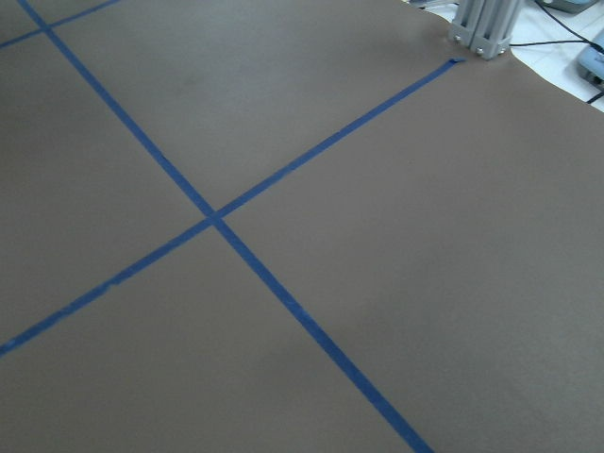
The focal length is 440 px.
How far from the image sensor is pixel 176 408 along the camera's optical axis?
1.007ft

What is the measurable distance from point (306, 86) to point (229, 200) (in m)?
0.178

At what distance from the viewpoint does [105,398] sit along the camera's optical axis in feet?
1.019

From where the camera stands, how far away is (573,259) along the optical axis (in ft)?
1.216

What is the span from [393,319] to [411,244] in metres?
0.072

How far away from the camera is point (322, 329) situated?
0.338 metres

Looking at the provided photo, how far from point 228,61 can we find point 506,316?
0.411 metres

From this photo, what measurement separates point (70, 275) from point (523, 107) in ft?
1.576

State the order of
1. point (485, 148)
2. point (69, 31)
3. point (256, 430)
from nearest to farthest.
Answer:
point (256, 430) → point (485, 148) → point (69, 31)

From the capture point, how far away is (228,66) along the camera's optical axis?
523 millimetres

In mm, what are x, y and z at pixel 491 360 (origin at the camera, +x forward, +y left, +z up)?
(324, -140, -100)

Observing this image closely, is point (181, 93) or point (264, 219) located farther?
point (181, 93)

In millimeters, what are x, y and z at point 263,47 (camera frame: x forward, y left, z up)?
(542, 49, 221)

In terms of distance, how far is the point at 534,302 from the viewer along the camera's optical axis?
13.74 inches

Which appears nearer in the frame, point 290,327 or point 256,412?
point 256,412

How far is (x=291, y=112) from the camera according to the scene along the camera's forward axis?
0.476 metres

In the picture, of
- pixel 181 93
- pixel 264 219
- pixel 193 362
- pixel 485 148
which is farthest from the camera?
pixel 181 93

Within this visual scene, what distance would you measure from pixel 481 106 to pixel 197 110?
31.1 centimetres

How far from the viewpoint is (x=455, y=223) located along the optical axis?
1.287 feet

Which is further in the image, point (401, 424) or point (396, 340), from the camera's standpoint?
point (396, 340)

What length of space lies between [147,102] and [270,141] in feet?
0.502

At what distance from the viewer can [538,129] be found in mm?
457

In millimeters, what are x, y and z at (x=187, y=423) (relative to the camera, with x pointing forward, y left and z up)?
(301, 80, -137)
